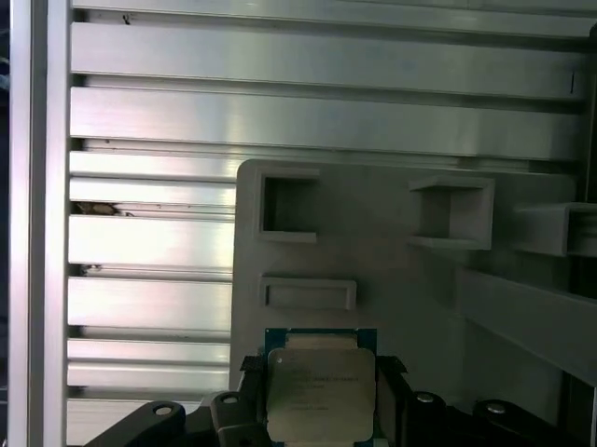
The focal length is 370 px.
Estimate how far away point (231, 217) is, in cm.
23.5
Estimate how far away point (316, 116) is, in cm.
23.4
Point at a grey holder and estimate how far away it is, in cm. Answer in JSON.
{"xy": [457, 204], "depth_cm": 22.2}
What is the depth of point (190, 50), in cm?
22.9
